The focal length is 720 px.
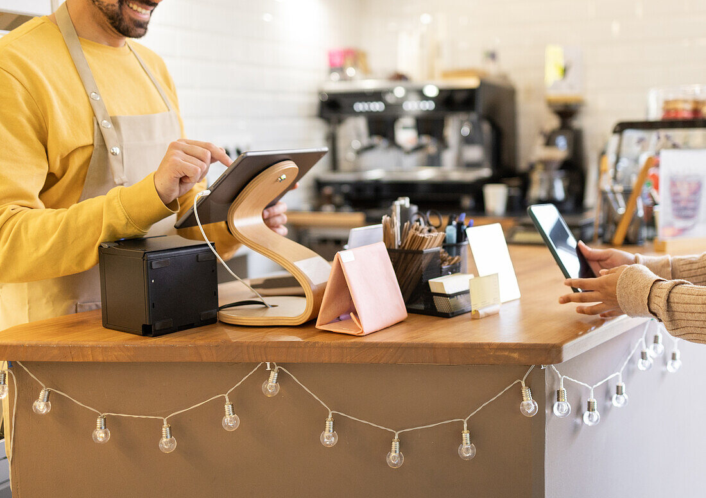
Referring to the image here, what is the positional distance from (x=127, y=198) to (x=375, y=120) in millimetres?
3501

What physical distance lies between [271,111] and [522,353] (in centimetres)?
335

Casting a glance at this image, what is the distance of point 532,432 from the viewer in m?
1.41

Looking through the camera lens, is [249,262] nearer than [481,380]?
No

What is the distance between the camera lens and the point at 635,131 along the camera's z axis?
328 cm

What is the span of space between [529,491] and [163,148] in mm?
1306

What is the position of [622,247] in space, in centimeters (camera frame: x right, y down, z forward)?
(103, -1, 274)

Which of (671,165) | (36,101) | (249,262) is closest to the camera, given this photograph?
(36,101)

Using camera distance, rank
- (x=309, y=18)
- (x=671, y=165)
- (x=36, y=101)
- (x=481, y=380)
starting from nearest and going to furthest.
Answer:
(x=481, y=380), (x=36, y=101), (x=671, y=165), (x=309, y=18)

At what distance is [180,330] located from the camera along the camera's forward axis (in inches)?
59.5

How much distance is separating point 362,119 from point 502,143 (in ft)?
3.09

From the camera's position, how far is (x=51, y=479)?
158 cm

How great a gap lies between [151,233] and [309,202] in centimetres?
299

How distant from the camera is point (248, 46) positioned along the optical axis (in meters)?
4.24

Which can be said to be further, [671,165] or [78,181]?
[671,165]

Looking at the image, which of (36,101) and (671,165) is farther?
(671,165)

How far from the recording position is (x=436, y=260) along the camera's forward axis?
5.48 ft

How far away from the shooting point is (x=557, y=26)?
4.65 meters

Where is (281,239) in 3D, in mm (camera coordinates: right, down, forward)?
(-165, -21, 1661)

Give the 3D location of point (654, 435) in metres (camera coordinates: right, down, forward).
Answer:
(0.83, 0.51, 1.99)

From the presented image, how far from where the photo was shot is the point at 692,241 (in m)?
2.69

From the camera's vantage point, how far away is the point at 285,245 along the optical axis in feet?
5.40

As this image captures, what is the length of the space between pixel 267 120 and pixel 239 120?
0.91 feet
